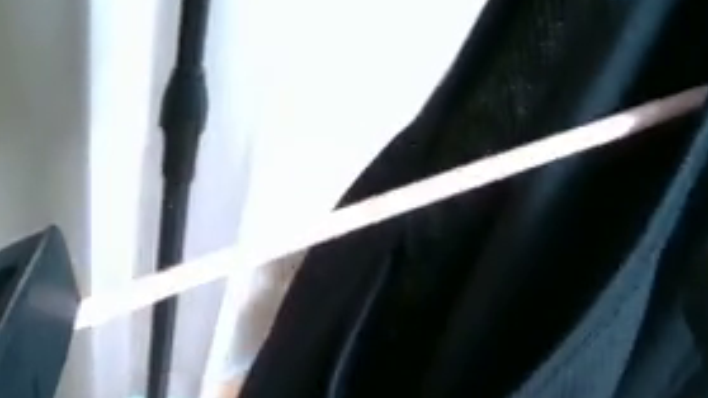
1. which is nearer, pixel (x=234, y=178) or pixel (x=183, y=356)
Measured from the camera, the closer of pixel (x=234, y=178) and pixel (x=183, y=356) is pixel (x=234, y=178).
2. which is nearer, pixel (x=260, y=13) or pixel (x=140, y=249)
Measured from the camera, the closer of pixel (x=260, y=13) and pixel (x=140, y=249) is pixel (x=260, y=13).
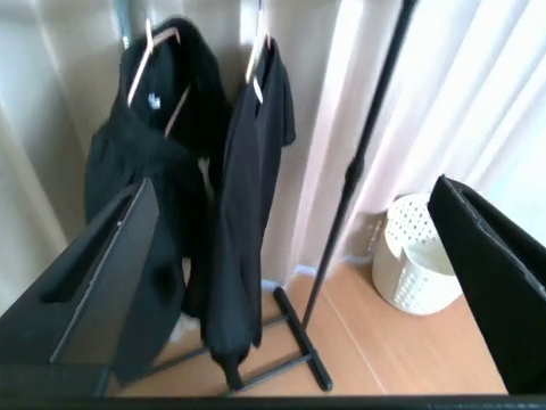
3. which is nearer, pixel (x=476, y=165) or pixel (x=110, y=30)
Measured from the camera, the closer of pixel (x=476, y=165) and pixel (x=110, y=30) is pixel (x=110, y=30).
4. which is nearer, pixel (x=65, y=146) or pixel (x=451, y=169)
Measured from the camera, the closer of pixel (x=65, y=146) and pixel (x=451, y=169) is pixel (x=65, y=146).
